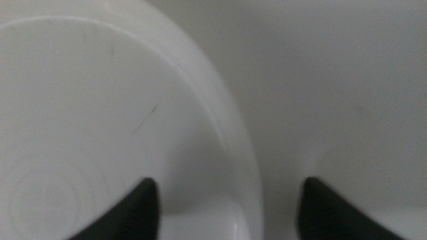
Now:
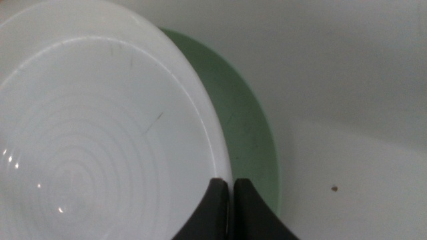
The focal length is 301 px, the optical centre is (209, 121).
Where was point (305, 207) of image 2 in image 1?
out of view
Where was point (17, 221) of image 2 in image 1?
out of view
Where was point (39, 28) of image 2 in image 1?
out of view
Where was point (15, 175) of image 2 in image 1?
out of view
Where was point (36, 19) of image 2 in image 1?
out of view
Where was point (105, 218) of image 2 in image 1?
out of view
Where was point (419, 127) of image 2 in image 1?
out of view
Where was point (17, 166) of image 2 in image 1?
out of view
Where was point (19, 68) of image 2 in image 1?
out of view
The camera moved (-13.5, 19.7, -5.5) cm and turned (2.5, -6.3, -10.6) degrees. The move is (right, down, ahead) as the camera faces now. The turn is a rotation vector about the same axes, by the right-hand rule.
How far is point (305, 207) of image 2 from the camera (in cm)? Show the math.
Match in image 1: out of view, so can't triangulate
Depth by eye ≈ 16.3 cm
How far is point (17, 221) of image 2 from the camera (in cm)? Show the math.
Match in image 1: out of view, so can't triangulate
Depth by eye ≈ 16.4 cm
